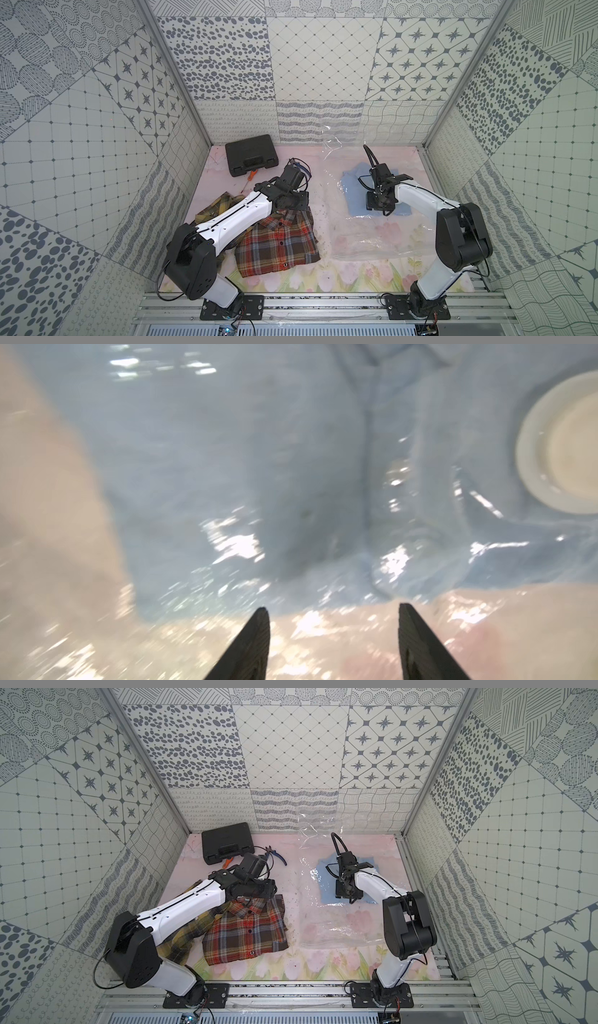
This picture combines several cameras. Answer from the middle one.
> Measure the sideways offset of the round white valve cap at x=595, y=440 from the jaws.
Roughly 135mm right for the round white valve cap at x=595, y=440.
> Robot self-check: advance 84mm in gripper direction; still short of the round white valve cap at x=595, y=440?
No.
